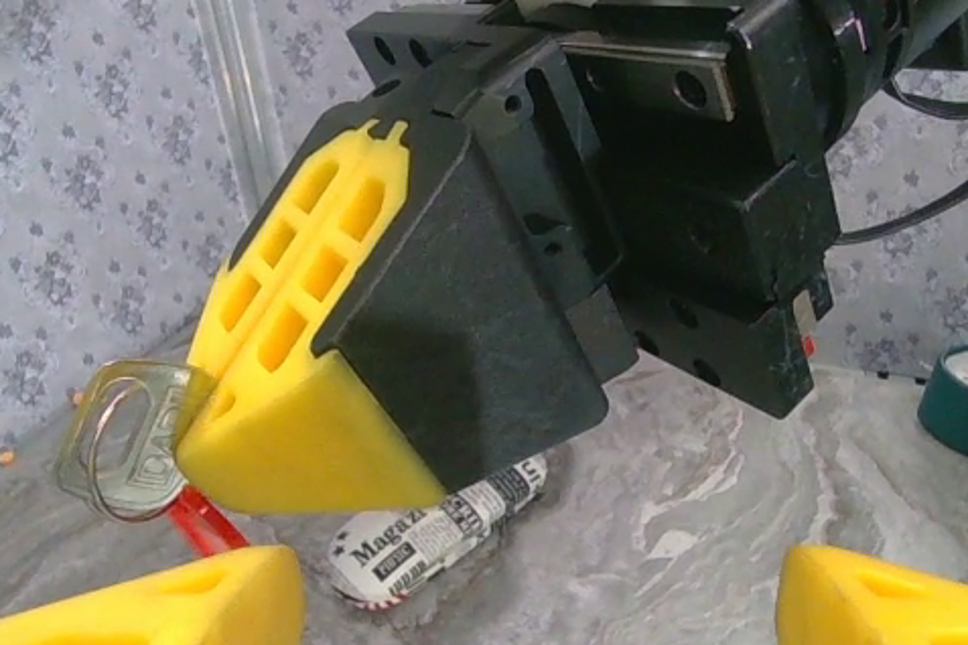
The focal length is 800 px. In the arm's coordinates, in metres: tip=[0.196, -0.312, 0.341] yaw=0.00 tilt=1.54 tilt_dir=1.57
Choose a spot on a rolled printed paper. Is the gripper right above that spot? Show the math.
Rolled printed paper: pixel (427, 540)
Where the gripper would land: below the image
Offset right in the image ≈ -0.085 m
Offset up in the image ≈ 0.295 m
Image right, in the arm's axes = (cos(yaw), sin(yaw)) = (cos(0.00), sin(0.00)) = (1.000, 0.000)
Image up, in the arm's axes = (-sin(yaw), cos(yaw)) = (0.000, 1.000)
Move = offset right × image right + offset up × image up = -0.085 × (1.000, 0.000) + 0.295 × (0.000, 1.000) = (-0.085, 0.295) m
Target = tip + move = (0.196, -0.312) + (-0.085, 0.295) = (0.111, -0.017) m
Length of the move = √((-0.085)² + 0.295²) = 0.307 m
Lined up (within 0.02 m)? 0.307 ≥ 0.02, so no
